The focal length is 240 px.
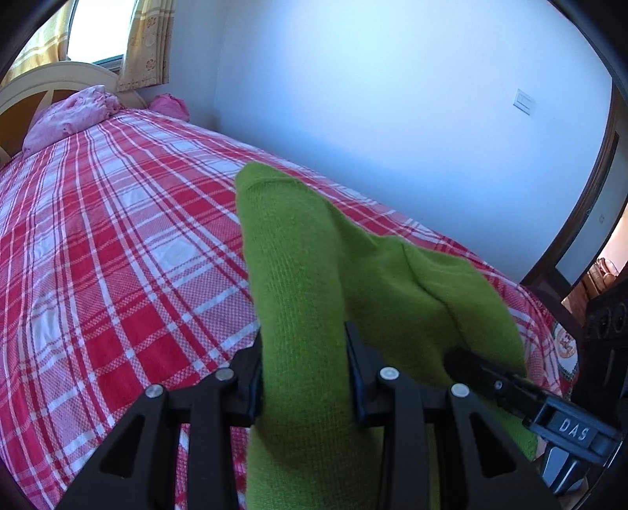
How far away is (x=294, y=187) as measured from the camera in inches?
6.97

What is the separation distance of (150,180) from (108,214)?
0.343 feet

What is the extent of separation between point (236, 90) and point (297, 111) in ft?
2.13

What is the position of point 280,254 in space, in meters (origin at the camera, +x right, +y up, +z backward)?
(-0.013, 0.006, -0.119)

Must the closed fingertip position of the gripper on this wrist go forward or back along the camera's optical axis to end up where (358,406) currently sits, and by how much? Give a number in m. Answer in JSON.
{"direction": "back", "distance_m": 0.061}

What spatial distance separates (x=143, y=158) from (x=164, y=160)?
66 millimetres

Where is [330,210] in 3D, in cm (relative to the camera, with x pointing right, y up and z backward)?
(1.9, 4.4, -18.0)

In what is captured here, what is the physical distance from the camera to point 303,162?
145.0 cm

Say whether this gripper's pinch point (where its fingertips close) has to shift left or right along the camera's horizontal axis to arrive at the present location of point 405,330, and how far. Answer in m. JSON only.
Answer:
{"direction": "right", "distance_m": 0.062}

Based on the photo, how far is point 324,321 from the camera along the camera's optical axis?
3.90 inches

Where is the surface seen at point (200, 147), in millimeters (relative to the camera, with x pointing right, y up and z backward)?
(-239, 272, -455)

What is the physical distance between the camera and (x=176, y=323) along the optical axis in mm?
171

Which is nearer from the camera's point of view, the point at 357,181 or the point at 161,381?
the point at 161,381

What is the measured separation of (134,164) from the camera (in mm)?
361

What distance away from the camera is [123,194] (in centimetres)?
28.5

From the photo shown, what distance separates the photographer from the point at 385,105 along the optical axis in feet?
3.15

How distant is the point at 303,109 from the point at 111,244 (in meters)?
1.41

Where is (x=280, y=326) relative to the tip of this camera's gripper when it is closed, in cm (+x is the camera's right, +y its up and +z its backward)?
(-1.0, 1.1, 3.7)

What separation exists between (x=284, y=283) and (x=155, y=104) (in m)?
1.74

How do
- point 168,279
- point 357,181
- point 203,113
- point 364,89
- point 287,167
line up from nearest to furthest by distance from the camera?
point 168,279, point 287,167, point 364,89, point 357,181, point 203,113

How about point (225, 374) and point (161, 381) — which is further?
point (161, 381)

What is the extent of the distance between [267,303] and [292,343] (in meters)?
0.02

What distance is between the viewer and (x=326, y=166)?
1.37 meters

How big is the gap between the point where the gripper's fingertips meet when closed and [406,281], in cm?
8.0

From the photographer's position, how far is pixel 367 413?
64 millimetres

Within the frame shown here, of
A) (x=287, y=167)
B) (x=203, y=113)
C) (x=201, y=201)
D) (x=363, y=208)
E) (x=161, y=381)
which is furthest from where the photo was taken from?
(x=203, y=113)

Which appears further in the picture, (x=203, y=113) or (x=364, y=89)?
(x=203, y=113)
